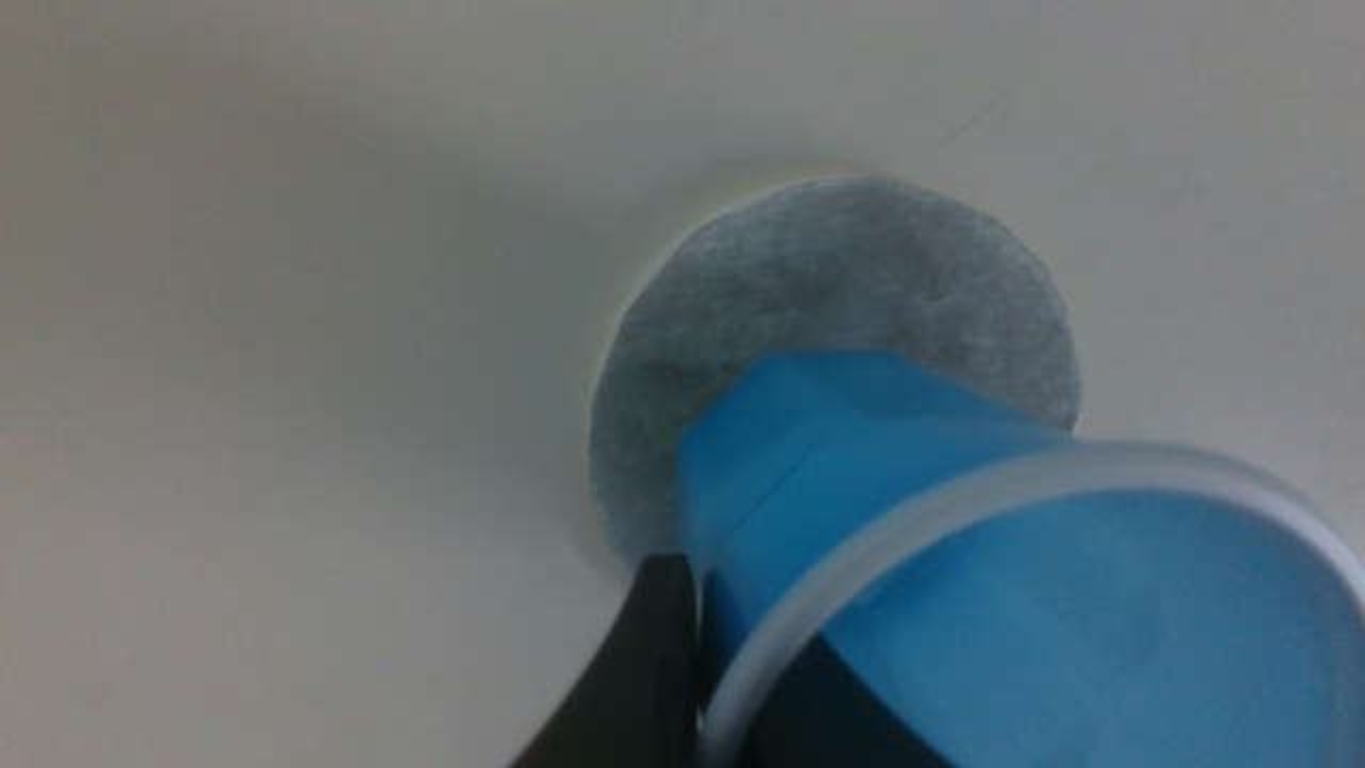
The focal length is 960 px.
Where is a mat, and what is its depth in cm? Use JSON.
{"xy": [856, 269], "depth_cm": 17.2}
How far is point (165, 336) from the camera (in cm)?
15.7
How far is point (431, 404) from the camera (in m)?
0.167
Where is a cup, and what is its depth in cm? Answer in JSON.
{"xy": [937, 481], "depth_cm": 18.9}
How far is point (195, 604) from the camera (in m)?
0.166
